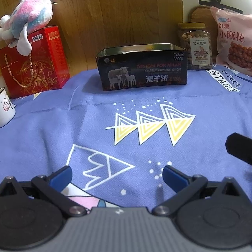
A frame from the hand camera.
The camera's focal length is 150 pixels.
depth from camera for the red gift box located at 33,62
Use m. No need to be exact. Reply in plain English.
It's 0.32 meters away.
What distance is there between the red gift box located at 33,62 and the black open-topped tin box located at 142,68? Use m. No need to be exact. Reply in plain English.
My estimate is 0.30 meters.
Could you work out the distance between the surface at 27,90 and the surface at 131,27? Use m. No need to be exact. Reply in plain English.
Roughly 0.39 meters.
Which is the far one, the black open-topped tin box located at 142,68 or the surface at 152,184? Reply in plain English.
The black open-topped tin box located at 142,68, I'd say.
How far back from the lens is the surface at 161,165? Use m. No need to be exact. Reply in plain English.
The surface at 161,165 sits about 0.17 meters away.
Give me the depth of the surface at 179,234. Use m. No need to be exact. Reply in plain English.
Around 0.04 meters.
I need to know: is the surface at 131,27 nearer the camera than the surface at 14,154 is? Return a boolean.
False
